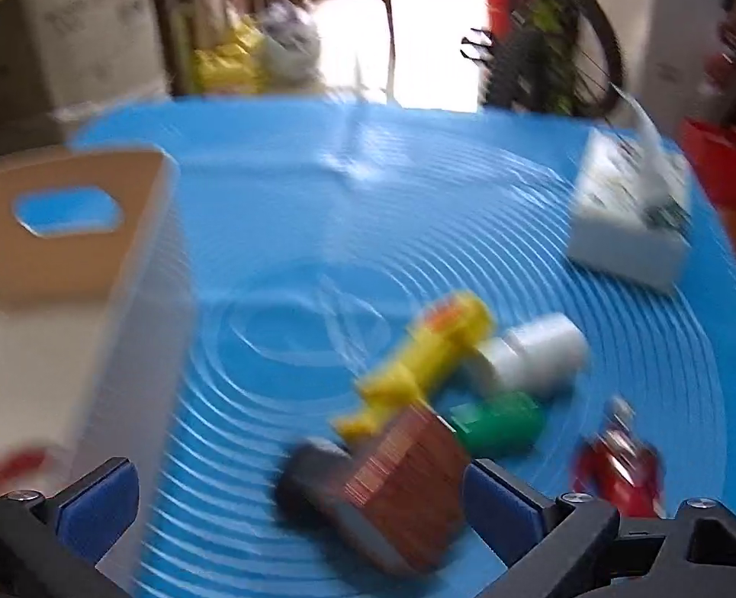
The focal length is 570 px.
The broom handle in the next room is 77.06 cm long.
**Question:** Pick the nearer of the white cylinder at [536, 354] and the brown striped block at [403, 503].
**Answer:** The brown striped block

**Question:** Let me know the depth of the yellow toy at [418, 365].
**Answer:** 303mm

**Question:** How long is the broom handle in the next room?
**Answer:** The broom handle is 77.06 cm long.

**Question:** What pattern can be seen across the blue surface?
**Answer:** It has curved, ring-like ripple lines.

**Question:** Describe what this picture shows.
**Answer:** A blurry view from a gripper shows a blue surface with a pile of small colourful objects, an open box with a handle hole on the left, a tissue box on the right and a bicycle in the background.

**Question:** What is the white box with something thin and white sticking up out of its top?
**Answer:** A tissue box.

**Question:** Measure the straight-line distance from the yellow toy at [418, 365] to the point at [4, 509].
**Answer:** 243mm

